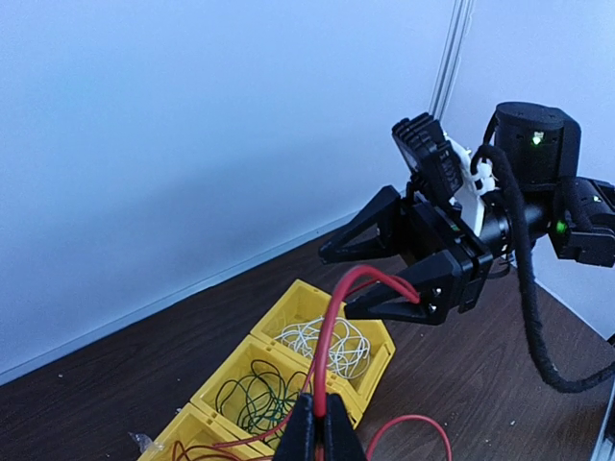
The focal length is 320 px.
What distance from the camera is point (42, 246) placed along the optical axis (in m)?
0.329

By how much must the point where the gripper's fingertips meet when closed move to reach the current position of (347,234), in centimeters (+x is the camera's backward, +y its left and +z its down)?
(-15.2, -2.3, -5.7)

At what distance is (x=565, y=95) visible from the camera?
492mm

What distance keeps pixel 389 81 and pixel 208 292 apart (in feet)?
1.780

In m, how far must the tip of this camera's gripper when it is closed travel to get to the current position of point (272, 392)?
0.363

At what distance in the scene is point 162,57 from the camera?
31.6 centimetres

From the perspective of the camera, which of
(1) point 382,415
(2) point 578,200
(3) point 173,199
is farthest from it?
(3) point 173,199

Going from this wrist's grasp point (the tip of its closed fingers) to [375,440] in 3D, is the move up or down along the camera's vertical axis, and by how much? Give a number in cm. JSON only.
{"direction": "down", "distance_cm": 21.5}

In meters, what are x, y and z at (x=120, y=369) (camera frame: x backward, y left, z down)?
(-0.404, 0.297, 0.197)

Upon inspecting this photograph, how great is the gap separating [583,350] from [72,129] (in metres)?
0.955

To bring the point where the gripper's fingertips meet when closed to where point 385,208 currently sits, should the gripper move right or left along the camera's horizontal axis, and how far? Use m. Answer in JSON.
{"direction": "right", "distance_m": 0.052}

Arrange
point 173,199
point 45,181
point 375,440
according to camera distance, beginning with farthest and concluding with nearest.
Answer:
point 173,199
point 375,440
point 45,181

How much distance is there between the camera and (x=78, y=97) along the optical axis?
0.274m

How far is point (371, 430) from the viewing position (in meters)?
0.390

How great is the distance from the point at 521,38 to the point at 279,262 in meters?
0.716

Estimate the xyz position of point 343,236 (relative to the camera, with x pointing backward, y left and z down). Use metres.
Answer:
(-0.246, -0.021, -0.002)

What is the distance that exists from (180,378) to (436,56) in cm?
83.6

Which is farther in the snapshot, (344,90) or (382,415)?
(344,90)

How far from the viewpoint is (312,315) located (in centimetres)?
49.4

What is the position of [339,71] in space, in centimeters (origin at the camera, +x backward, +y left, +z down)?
(-50.8, -4.2, -29.2)

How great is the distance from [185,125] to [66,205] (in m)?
0.193

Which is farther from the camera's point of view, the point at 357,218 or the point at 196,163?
the point at 196,163

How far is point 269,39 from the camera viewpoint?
15.47 inches

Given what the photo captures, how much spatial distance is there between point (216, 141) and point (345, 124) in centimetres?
26.6

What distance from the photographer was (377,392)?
435 millimetres

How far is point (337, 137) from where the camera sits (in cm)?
60.2

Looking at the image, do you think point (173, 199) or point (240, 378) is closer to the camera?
point (240, 378)
